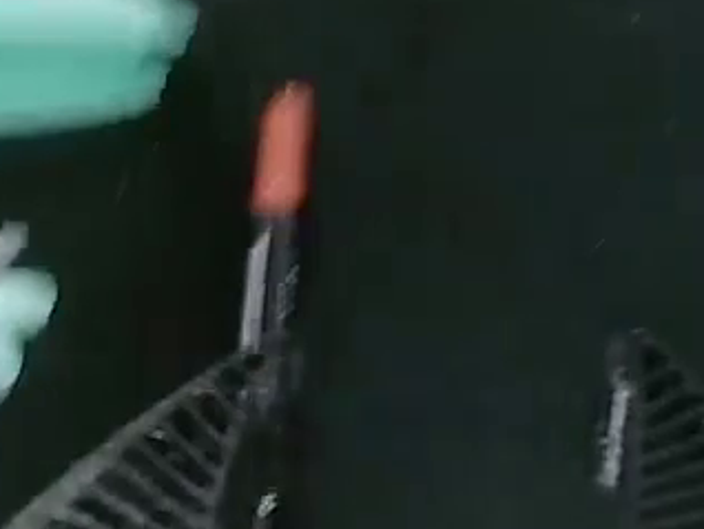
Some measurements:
* **camera proximity pixel (x=204, y=346) vs pixel (x=87, y=510):** pixel (x=87, y=510)
* **the loose pen at (x=277, y=149) distance to camera:** 8 inches
* **pixel (x=680, y=328) camera range:** 8 inches
* **point-to-point distance pixel (x=457, y=441)–the loose pen at (x=277, y=149):** 3 inches
